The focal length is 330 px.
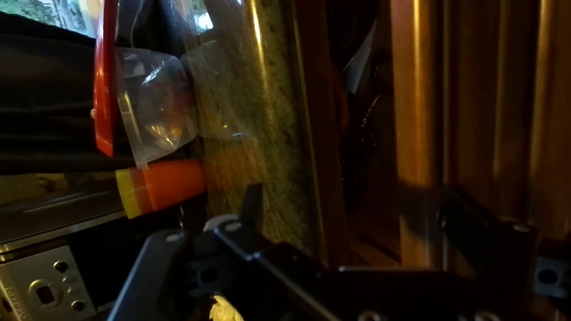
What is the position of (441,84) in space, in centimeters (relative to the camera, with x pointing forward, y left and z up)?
(15.2, -7.2, 3.6)

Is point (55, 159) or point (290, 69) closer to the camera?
point (290, 69)

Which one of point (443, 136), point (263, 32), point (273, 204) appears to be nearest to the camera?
point (443, 136)

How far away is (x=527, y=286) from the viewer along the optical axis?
0.269 feet

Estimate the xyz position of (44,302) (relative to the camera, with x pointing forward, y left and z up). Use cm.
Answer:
(53.9, 40.0, -23.2)

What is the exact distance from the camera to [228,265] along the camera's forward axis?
0.12m

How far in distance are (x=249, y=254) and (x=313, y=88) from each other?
14.9 centimetres

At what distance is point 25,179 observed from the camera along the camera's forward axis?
2.211 feet

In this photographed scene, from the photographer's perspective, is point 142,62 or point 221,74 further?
point 142,62

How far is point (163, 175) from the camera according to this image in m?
0.52

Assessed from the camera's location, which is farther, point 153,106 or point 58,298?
point 58,298

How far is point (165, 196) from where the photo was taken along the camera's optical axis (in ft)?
1.70

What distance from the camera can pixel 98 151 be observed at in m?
0.67

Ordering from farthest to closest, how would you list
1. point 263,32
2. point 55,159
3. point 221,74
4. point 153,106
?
point 55,159 → point 153,106 → point 221,74 → point 263,32

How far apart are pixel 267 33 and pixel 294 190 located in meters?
0.11

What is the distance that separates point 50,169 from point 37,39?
24.6 cm

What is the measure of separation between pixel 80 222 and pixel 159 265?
1.815ft

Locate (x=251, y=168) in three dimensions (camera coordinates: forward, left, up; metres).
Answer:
(0.281, 0.031, -0.006)

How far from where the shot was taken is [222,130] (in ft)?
1.15

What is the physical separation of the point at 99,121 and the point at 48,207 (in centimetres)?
30.1

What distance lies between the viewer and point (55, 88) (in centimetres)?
58.1

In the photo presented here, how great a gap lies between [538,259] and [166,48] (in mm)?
614

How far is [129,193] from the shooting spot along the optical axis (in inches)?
19.39
